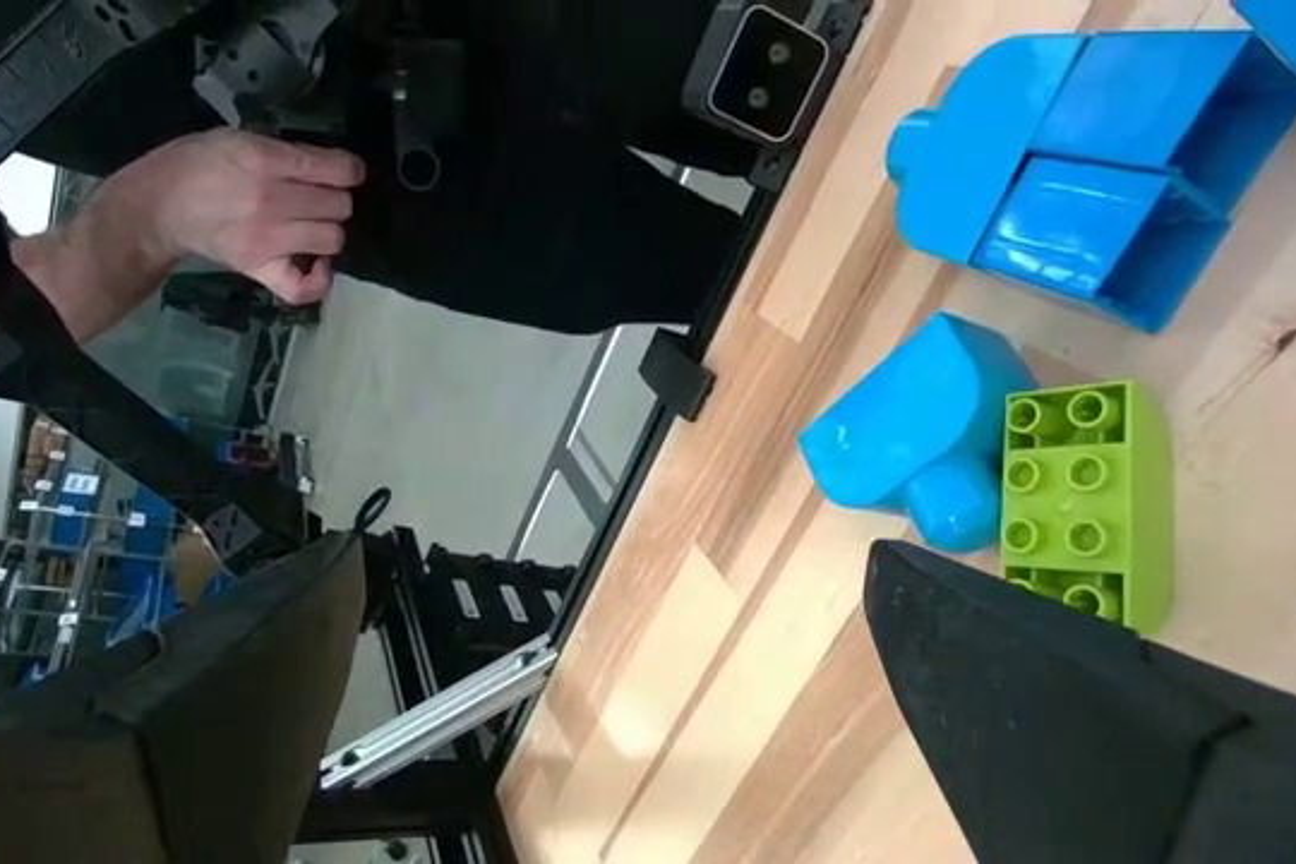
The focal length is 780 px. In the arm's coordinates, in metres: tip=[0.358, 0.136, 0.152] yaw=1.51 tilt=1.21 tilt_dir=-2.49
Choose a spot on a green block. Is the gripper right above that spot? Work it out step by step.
Green block: pixel (1076, 500)
Where the gripper would land: (1195, 661)
Offset right in the picture ≈ -0.006 m
Offset up in the picture ≈ 0.039 m
Picture right, in the arm's axes = (cos(yaw), sin(yaw)) = (cos(1.51), sin(1.51)) = (0.061, 0.998)
Picture up, in the arm's axes = (-sin(yaw), cos(yaw)) = (-0.998, 0.061)
Move = offset right × picture right + offset up × picture up = -0.006 × (0.061, 0.998) + 0.039 × (-0.998, 0.061) = (-0.039, -0.004) m
New position = tip + move = (0.358, 0.136) + (-0.039, -0.004) = (0.319, 0.132) m
Distance to move = √((-0.039)² + (-0.004)²) = 0.039 m
Lined up (within 0.02 m)? 0.039 ≥ 0.02, so no
